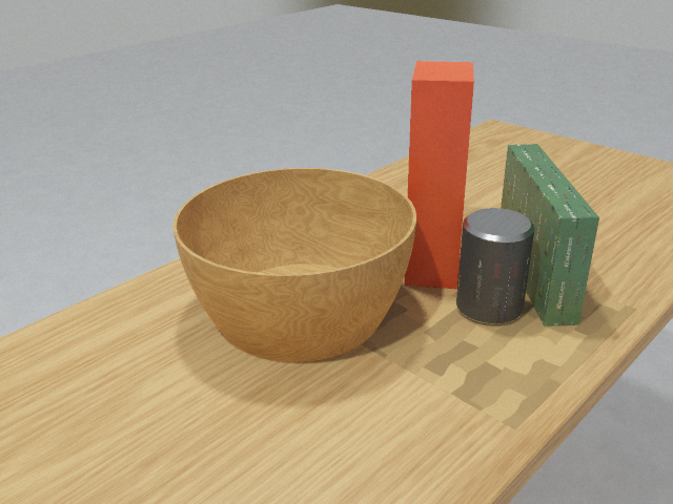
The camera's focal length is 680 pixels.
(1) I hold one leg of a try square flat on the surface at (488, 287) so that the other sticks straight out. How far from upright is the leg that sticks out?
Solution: 90°
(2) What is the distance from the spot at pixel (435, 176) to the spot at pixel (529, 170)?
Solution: 12 cm
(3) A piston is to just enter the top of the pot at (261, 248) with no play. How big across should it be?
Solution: 24 cm
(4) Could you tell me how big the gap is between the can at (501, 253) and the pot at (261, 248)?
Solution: 5 cm
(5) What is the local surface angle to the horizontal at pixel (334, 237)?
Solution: 70°
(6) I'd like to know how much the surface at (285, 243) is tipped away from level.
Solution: 69°
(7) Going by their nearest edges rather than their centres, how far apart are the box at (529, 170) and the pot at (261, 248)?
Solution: 14 cm
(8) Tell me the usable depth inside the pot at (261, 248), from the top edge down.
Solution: 12 cm
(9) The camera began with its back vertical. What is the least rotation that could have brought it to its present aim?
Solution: 29°
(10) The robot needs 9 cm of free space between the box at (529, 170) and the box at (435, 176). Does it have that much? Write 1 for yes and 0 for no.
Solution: 0
